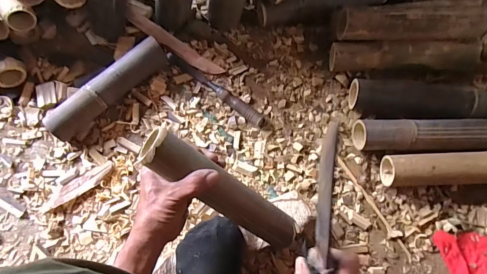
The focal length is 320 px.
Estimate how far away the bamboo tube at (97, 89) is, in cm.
63.1
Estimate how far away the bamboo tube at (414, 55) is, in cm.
62.7
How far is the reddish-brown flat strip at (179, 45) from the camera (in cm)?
66.9
